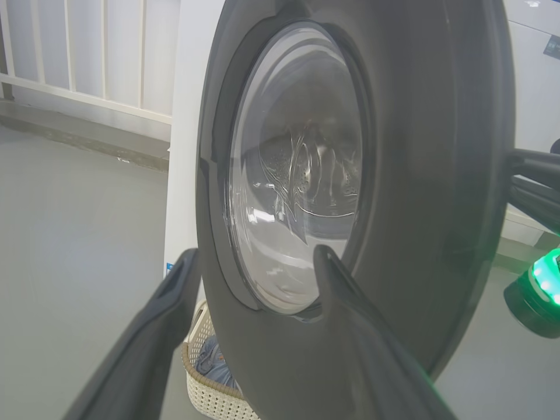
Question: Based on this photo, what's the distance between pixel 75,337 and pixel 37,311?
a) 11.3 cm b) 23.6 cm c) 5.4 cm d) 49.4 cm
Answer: a) 11.3 cm

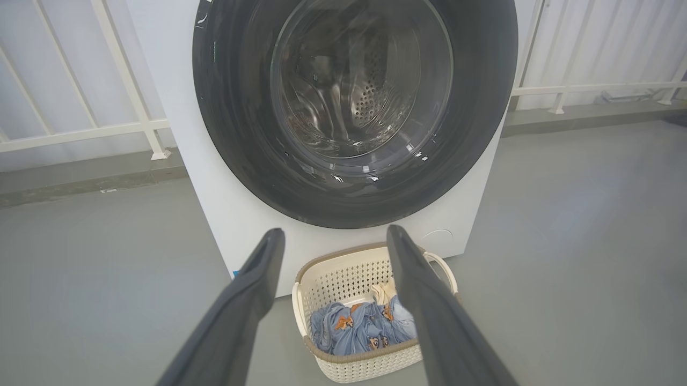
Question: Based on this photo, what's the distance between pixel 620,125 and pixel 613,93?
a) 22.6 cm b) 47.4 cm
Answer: a) 22.6 cm

